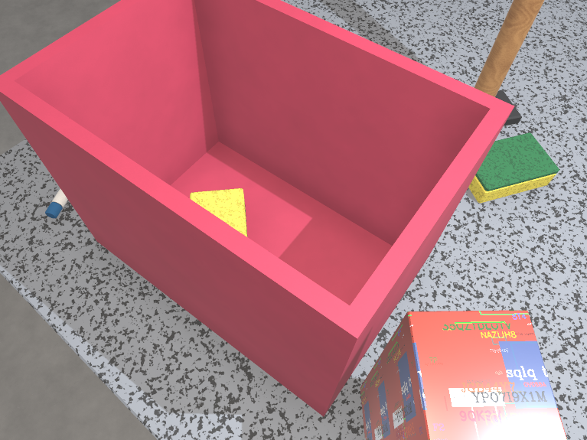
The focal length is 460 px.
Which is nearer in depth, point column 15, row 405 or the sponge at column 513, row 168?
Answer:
sponge at column 513, row 168
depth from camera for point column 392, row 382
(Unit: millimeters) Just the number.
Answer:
299
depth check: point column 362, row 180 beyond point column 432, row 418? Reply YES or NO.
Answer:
YES
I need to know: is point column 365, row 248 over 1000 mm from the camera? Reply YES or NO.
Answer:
NO
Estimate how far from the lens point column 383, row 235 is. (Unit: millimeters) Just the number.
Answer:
498
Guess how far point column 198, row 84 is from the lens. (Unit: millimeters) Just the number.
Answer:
487
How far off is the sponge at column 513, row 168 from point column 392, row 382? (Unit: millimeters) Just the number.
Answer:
338
